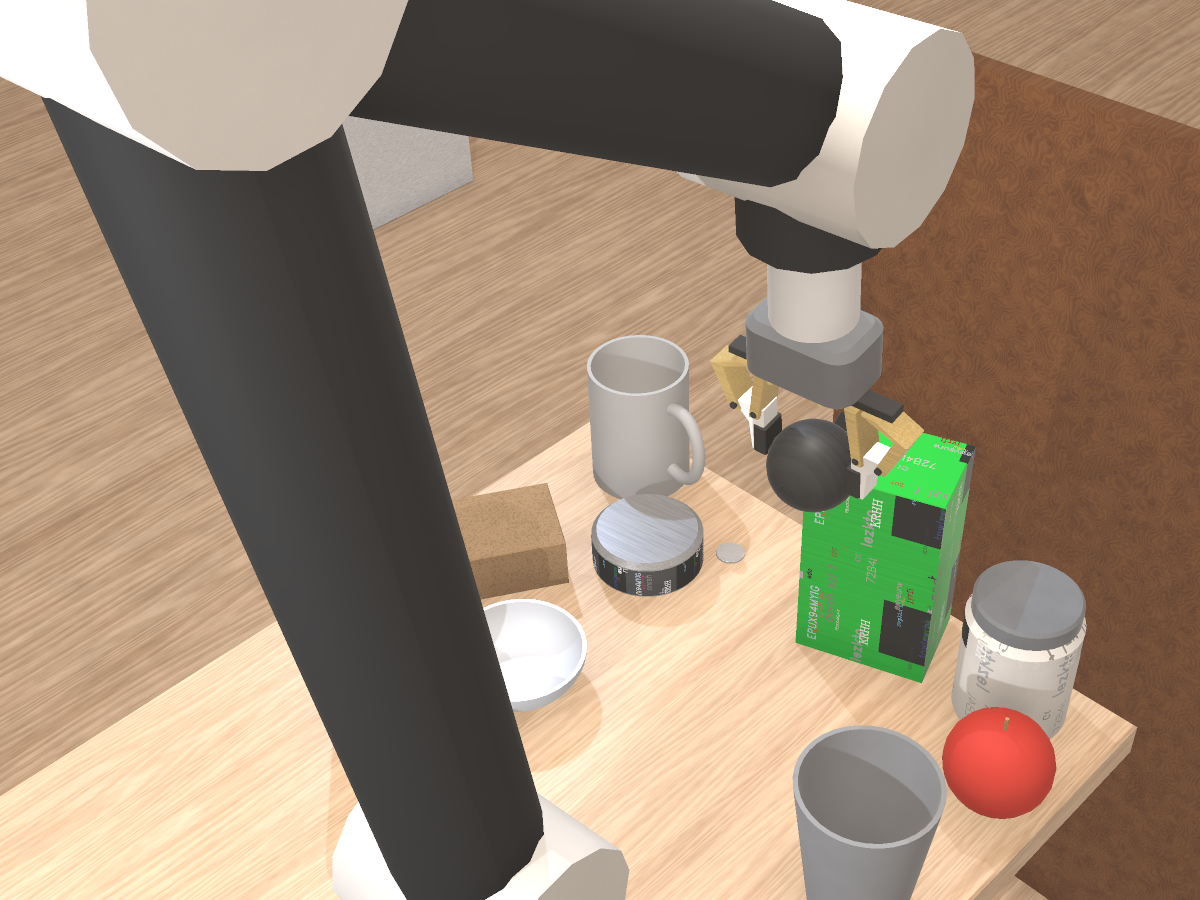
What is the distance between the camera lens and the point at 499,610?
42.84 inches

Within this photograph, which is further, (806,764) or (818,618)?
(818,618)

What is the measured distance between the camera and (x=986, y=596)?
0.967 meters

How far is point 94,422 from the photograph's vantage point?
2530 millimetres

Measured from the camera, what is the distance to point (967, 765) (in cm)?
93.7

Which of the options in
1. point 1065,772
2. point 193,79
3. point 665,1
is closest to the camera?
point 193,79

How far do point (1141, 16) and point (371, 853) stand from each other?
132.43 inches

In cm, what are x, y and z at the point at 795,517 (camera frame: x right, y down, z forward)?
(29.5, 10.2, 227.7)

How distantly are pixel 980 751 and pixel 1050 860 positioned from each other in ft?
2.876

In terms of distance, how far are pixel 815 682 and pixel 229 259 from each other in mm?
698

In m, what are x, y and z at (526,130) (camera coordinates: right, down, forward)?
(-0.026, -0.115, 0.542)

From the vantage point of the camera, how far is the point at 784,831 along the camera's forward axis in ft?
3.167

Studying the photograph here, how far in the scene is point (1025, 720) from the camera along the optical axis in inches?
37.37

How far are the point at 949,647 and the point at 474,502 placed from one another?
36.9 cm

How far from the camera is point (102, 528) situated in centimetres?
232.4

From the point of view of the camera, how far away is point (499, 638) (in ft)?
3.579
